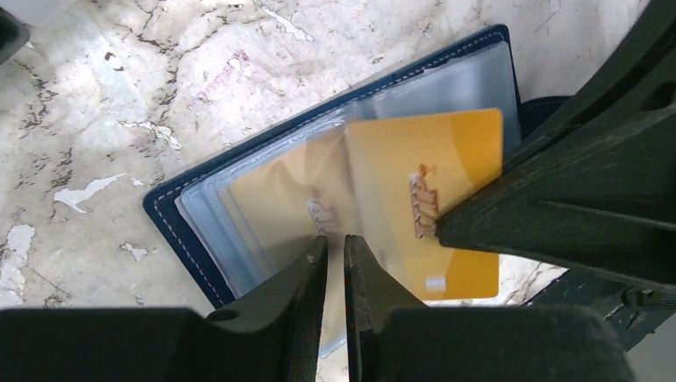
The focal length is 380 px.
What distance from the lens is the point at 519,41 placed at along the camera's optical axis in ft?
0.566

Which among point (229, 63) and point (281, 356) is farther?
point (229, 63)

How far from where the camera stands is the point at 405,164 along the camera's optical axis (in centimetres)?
14.0

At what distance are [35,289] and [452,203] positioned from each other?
0.478ft

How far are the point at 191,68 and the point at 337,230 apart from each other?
77 mm

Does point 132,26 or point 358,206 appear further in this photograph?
point 358,206

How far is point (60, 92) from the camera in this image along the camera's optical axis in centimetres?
11.5

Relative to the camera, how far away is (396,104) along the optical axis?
0.149 m

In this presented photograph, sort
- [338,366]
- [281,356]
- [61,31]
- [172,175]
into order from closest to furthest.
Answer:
[281,356]
[61,31]
[172,175]
[338,366]

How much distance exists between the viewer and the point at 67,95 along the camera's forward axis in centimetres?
11.6

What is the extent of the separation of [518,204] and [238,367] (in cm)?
11.1

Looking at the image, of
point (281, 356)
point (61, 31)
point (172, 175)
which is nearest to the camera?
point (281, 356)

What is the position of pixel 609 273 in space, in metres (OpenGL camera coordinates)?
(0.093, -0.028, -0.124)

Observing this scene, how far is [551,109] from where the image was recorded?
17.5 centimetres

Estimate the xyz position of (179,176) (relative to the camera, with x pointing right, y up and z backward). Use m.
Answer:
(-0.054, 0.005, -0.133)

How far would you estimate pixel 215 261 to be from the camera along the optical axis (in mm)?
139

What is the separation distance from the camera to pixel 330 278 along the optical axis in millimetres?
158

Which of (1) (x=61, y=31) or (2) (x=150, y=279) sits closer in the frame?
(1) (x=61, y=31)

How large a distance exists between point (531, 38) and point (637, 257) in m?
0.107

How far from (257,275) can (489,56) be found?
0.132 meters

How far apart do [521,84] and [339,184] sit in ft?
0.349

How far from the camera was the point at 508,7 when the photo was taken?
16.5 centimetres

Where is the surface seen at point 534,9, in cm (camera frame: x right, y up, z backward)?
(9.0, 8.3, -17.0)
